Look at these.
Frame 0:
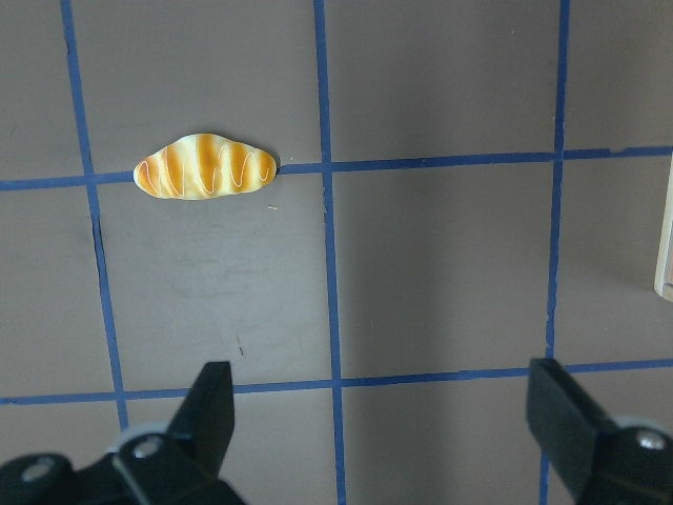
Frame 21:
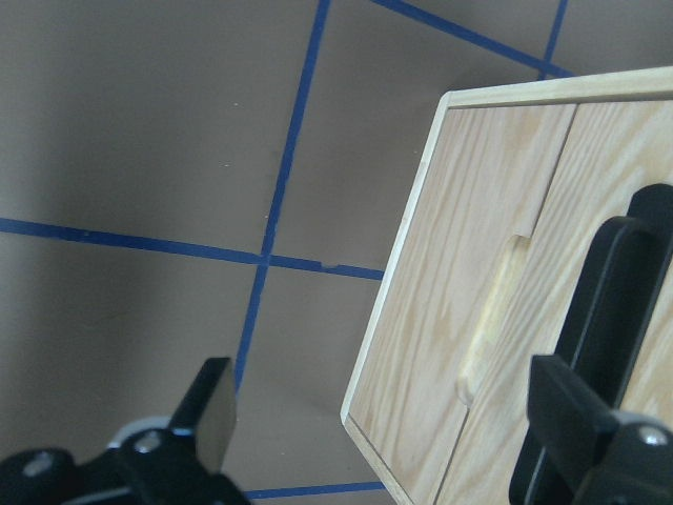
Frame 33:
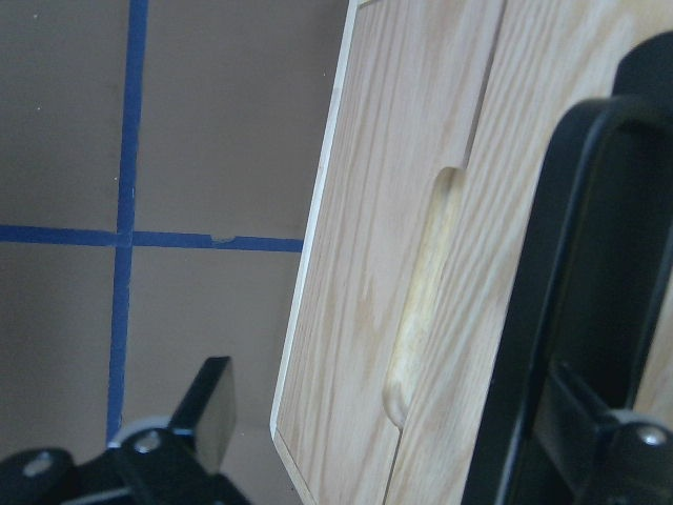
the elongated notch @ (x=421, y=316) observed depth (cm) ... 22.6
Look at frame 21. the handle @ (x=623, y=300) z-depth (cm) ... 24.1
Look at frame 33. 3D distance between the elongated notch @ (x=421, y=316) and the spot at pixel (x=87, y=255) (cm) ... 21.2
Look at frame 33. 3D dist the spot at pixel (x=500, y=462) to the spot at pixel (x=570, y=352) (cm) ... 3.6
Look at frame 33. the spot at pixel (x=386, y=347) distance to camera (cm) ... 24.6
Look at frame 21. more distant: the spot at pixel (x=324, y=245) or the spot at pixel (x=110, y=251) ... spot at pixel (x=324, y=245)
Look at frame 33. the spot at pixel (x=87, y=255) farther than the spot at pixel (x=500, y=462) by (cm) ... 16.9
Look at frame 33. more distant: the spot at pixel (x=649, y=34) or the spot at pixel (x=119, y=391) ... spot at pixel (x=119, y=391)
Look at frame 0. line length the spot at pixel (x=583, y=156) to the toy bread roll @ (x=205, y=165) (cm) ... 37.9
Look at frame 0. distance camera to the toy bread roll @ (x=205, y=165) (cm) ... 46.2
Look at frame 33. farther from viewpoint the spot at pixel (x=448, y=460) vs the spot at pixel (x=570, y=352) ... spot at pixel (x=448, y=460)
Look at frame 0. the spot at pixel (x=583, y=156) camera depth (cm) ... 50.6
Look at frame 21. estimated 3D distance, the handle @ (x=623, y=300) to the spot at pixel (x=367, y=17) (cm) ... 30.1
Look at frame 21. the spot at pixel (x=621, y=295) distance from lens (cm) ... 24.0
